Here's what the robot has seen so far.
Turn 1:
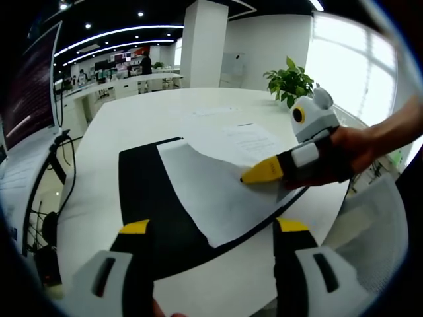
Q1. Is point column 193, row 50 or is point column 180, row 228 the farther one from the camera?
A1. point column 193, row 50

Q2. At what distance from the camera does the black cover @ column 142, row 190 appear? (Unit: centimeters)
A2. 23.7 centimeters

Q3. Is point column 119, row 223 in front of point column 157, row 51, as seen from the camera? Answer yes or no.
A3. yes

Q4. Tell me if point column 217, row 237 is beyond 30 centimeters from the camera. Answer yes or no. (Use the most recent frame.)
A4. no

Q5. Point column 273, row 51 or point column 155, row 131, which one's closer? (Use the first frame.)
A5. point column 155, row 131

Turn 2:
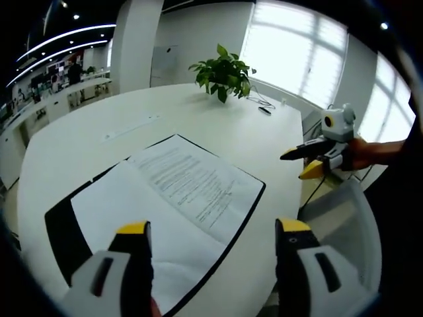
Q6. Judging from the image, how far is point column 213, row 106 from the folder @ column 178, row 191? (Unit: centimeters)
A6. 63.9 centimeters

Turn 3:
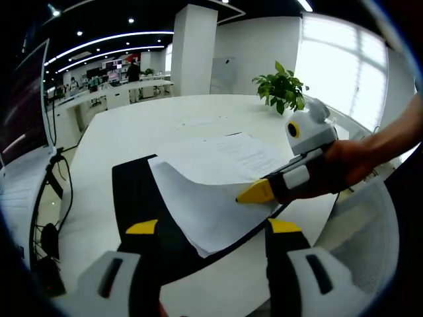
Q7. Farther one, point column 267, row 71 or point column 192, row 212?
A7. point column 267, row 71

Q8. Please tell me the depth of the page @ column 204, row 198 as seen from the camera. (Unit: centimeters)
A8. 27.3 centimeters

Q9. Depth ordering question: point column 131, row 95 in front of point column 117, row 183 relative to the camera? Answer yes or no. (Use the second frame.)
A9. no

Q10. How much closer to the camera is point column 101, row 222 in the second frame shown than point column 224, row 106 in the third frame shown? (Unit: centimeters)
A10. 71.5 centimeters

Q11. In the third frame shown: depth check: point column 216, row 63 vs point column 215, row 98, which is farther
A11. point column 216, row 63

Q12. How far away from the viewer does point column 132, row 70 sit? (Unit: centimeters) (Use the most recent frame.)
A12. 306.0 centimeters

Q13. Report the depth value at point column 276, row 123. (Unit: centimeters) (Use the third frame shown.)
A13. 71.6 centimeters

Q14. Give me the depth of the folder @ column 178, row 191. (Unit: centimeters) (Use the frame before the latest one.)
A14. 26.8 centimeters

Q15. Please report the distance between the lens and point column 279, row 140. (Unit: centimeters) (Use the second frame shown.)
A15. 57.8 centimeters

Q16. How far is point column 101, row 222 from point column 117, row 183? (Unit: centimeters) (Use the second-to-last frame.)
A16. 9.7 centimeters

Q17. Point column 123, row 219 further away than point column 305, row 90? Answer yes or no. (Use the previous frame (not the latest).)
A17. no

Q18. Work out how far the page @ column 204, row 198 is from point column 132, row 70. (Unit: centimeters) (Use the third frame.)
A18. 462.6 centimeters

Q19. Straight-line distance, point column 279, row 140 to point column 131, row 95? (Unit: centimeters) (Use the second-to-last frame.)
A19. 93.8 centimeters

